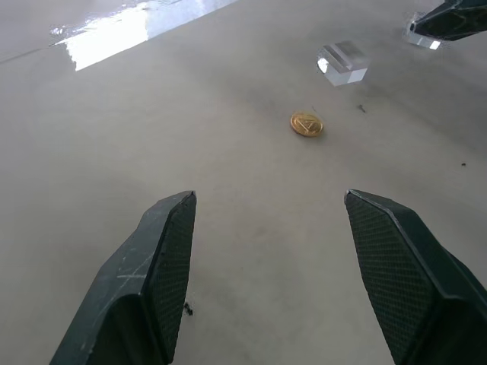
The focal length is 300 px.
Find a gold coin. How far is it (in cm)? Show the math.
Pixel: (307, 125)
Opposite edges: (290, 119), (321, 129)
Span in pixels = √((321 − 290)² + (129 − 119)²) = 33 px
Real span ≈ 2.3 cm
Depth = focal length × real span / span in pixels = 300 × 2.3 / 33 = 20.9 cm
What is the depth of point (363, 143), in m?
0.209
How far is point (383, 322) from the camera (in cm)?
7.7
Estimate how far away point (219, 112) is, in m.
0.212
